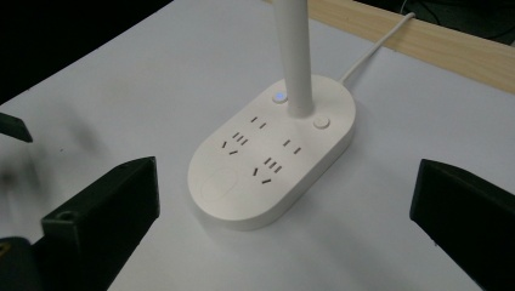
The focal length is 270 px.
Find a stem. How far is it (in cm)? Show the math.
Pixel: (294, 55)
Opposite edges: (281, 60), (310, 55)
Apparent size = √((310 − 281)² + (60 − 55)²) = 29 px
True size ≈ 2.1 cm
Distance from the camera = focal length × true size / apparent size = 270 × 2.1 / 29 = 19.6 cm
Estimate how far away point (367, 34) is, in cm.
36.1
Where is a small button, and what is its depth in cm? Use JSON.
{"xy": [277, 96], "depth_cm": 26.6}
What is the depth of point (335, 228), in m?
0.22
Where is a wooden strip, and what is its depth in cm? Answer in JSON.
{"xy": [439, 45], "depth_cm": 32.7}
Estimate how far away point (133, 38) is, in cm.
45.8
